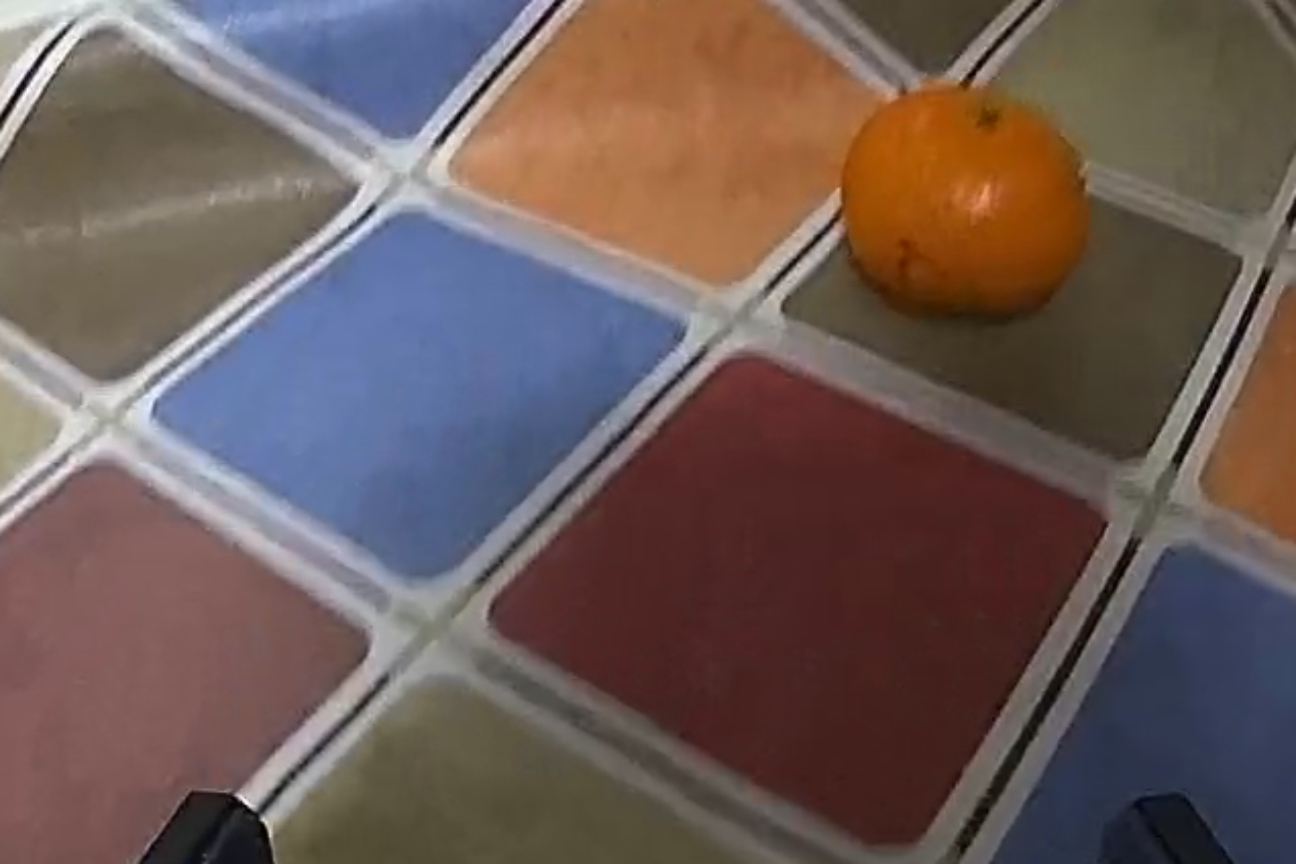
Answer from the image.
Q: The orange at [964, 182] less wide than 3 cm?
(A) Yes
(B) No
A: (B)
